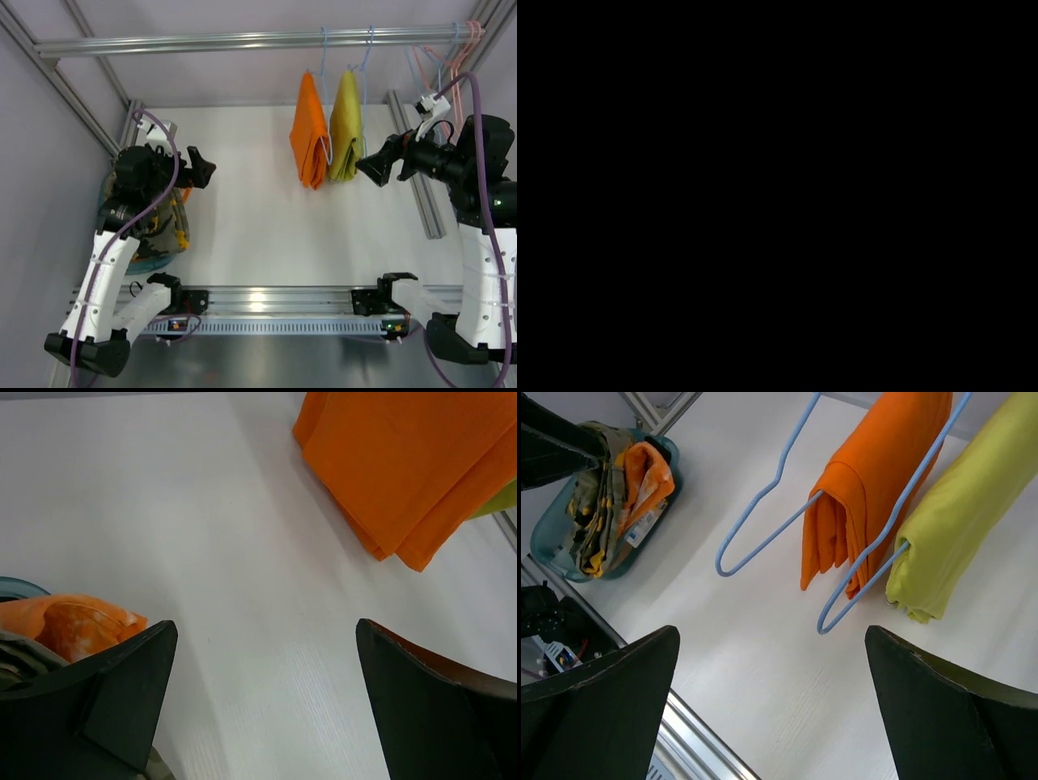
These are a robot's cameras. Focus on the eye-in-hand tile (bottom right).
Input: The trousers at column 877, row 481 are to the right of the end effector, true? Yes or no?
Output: yes
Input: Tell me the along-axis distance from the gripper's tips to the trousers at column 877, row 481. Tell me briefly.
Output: 19.9 cm in the pointing direction.
